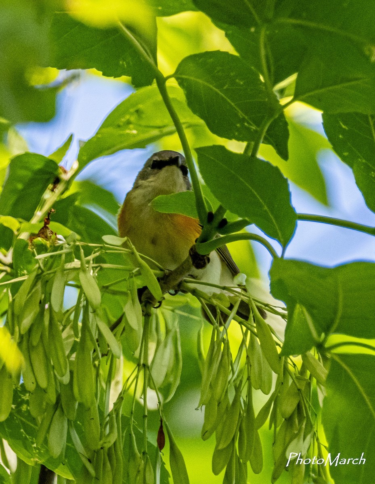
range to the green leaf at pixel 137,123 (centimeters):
43
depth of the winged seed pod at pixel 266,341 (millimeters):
330
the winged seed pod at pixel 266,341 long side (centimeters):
3
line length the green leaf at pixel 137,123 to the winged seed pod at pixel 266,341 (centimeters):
15
